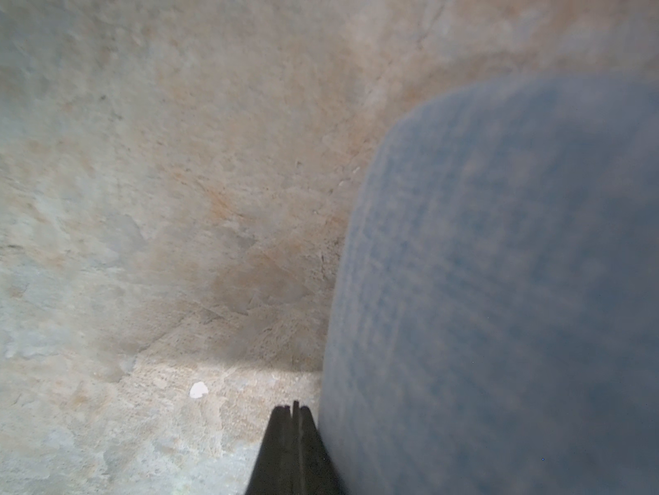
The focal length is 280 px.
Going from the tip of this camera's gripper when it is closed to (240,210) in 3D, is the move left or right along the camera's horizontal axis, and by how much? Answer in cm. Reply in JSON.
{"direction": "left", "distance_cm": 1.7}

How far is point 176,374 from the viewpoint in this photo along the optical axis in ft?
0.34

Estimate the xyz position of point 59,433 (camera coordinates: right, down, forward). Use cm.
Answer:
(-12.2, 7.9, 10.8)

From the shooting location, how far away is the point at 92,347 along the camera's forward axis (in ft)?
0.32

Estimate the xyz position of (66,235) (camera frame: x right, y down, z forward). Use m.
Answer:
(-0.089, -0.004, 0.083)

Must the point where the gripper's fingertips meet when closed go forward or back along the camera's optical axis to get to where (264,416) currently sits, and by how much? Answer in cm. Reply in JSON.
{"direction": "forward", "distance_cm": 1.8}

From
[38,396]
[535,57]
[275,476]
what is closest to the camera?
[275,476]

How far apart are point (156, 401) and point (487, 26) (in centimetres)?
16.1

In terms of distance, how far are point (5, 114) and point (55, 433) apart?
0.411ft

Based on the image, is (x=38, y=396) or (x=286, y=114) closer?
(x=286, y=114)

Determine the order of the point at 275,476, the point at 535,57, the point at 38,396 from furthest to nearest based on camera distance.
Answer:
the point at 38,396 → the point at 535,57 → the point at 275,476

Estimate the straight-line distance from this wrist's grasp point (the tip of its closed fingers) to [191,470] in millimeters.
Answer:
73

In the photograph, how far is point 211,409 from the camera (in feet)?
0.35

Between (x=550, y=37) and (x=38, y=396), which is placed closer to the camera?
(x=550, y=37)

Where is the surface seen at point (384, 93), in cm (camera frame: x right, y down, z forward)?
(1.4, -3.9, 7.9)

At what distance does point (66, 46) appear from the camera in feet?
0.23

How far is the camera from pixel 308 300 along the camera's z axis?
96 mm

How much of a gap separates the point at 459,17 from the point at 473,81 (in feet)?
0.05

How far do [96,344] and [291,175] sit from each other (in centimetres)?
9.7

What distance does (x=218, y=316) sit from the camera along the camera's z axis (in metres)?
0.10

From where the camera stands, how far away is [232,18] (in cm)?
7.1

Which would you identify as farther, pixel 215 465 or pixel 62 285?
pixel 215 465

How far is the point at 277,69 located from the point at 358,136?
1.09 inches

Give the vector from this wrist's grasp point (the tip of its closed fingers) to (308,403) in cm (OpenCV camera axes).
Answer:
(0.3, 0.5, 1.7)

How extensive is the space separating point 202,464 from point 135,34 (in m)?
0.15

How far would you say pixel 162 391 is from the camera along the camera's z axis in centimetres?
10.4

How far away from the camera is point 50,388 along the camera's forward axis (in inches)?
3.96
